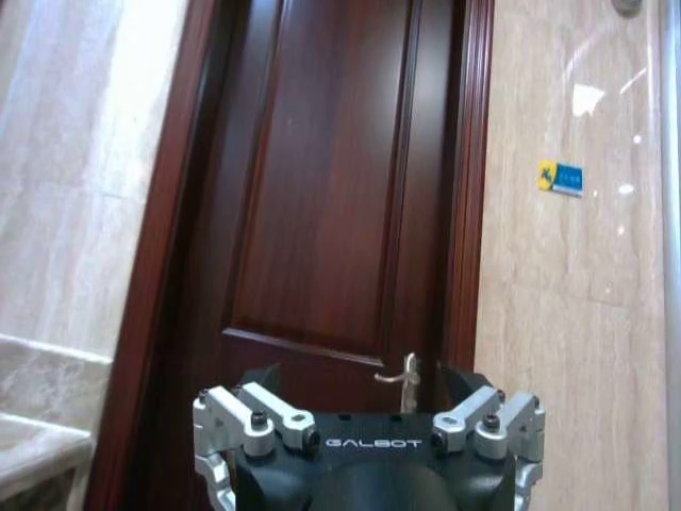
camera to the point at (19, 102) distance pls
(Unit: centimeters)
87.0 cm
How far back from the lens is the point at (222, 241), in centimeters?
94.4 cm
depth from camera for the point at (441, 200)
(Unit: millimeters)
996 mm
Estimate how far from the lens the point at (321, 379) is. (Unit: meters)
0.906 m
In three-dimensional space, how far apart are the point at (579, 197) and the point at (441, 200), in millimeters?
358 mm
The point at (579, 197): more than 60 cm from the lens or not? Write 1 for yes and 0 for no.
1
